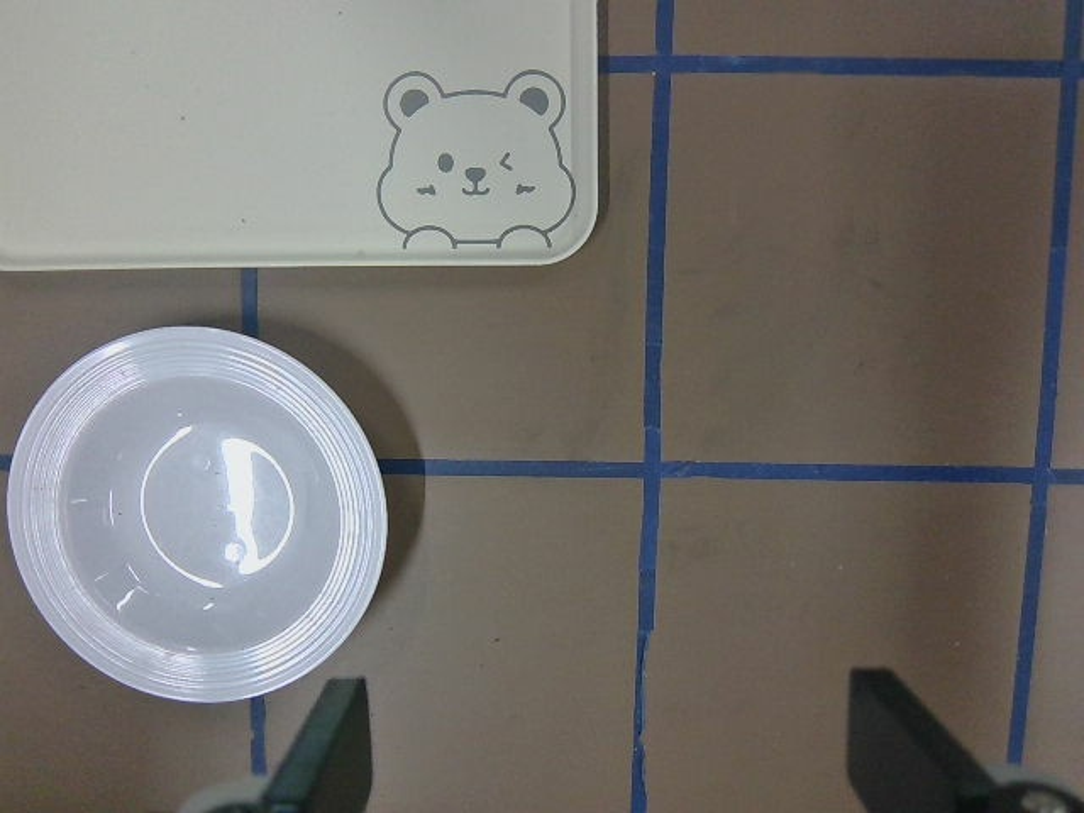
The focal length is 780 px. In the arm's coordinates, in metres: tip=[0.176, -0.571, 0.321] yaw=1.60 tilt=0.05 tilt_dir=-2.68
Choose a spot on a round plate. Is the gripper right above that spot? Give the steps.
Round plate: pixel (197, 515)
Spot straight below the gripper: (579, 476)
Gap right in the image ≈ -0.237 m
Gap up in the image ≈ -0.019 m
Image right, in the arm's axes = (cos(yaw), sin(yaw)) = (cos(1.60), sin(1.60)) = (-0.029, 1.000)
Image up, in the arm's axes = (-sin(yaw), cos(yaw)) = (-1.000, -0.029)
Move = gap right * image right + gap up * image up = -0.237 * (-0.029, 1.000) + (-0.019) * (-1.000, -0.029) = (0.026, -0.236) m
Goal = tip + move = (0.176, -0.571) + (0.026, -0.236) = (0.202, -0.807) m
Length of the move = sqrt(0.026^2 + (-0.236)^2) = 0.237 m
Lined up (within 0.02 m)? 0.237 >= 0.02, so no
